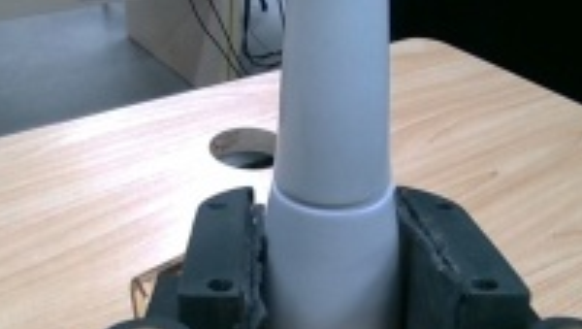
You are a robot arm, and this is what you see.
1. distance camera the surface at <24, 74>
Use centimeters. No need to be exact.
170 centimeters
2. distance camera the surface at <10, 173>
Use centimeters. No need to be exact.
34 centimeters
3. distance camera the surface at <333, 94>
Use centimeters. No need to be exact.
9 centimeters
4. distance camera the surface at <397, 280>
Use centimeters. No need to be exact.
9 centimeters
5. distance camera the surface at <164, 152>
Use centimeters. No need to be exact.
37 centimeters
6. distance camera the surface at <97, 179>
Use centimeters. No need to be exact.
34 centimeters
